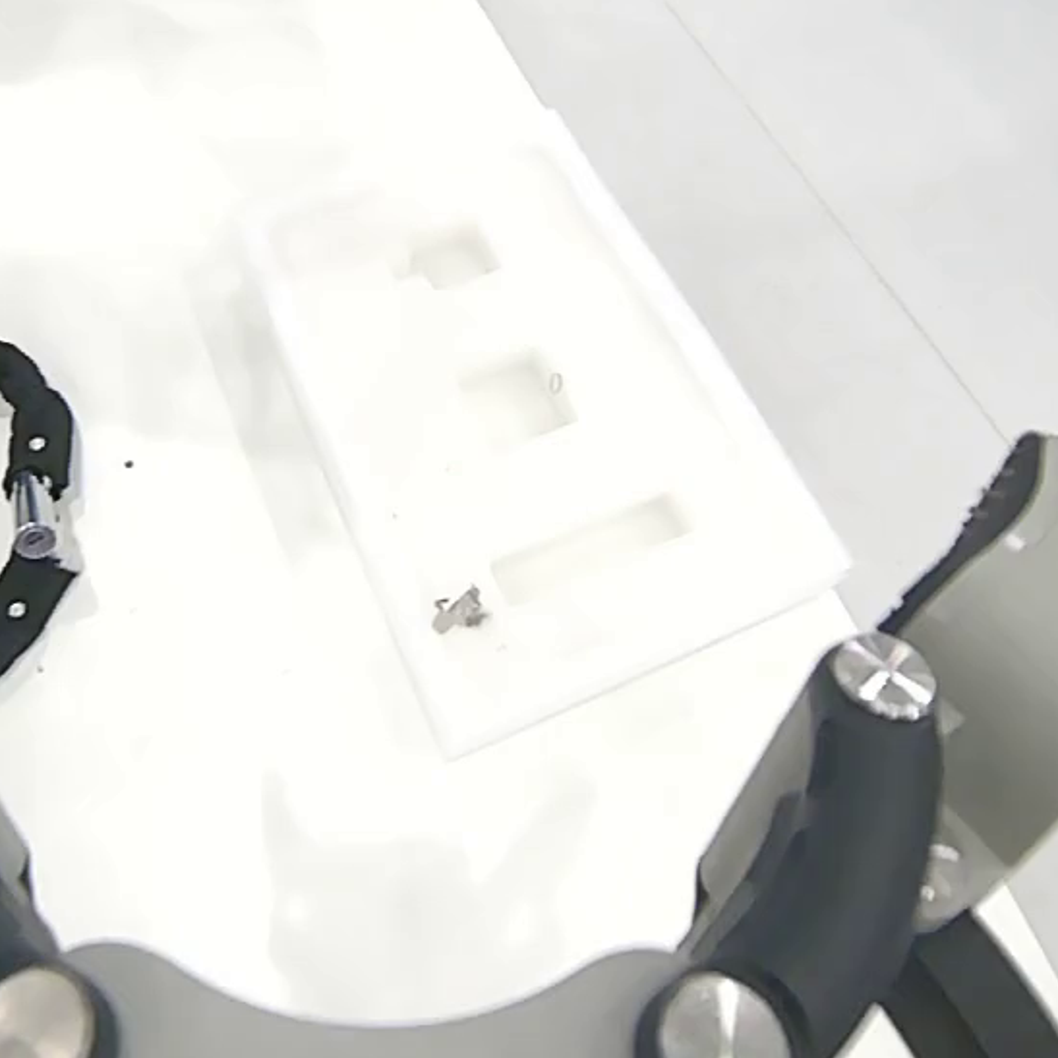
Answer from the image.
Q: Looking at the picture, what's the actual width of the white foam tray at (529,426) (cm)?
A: Around 20.4cm across.
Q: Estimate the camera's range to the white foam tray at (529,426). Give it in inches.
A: I'd estimate 18.0in.
